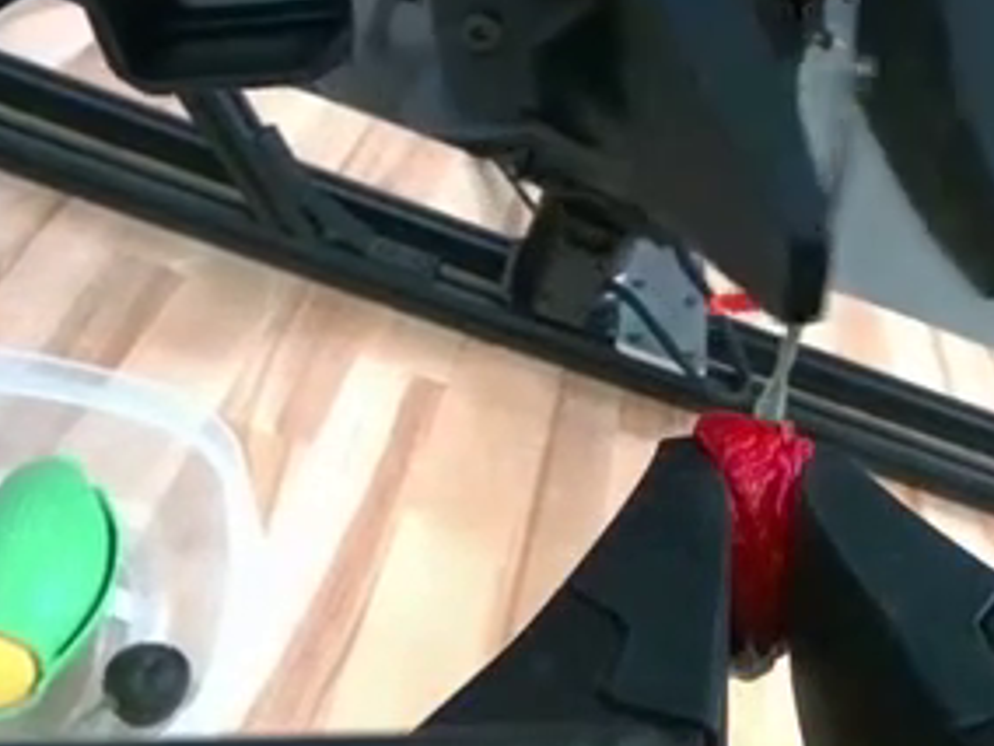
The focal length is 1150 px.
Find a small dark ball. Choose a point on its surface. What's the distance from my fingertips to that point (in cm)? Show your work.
Where the fingertips would meet: at (783, 494), depth ≈ 10.9 cm
Small dark ball: at (145, 681), depth ≈ 34.7 cm
Forward = object depth − fingertip depth = 34.7 − 10.9 = 23.8 cm
Right of the fingertips ≈ -17.1 cm
Down from the fingertips ≈ 9.8 cm
Total distance = √(forward² + right² + down²) = √(23.8² + (-17.1)² + 9.8²) = 30.9 cm
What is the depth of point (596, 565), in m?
0.08
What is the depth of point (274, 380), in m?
0.51
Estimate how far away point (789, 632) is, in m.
0.10
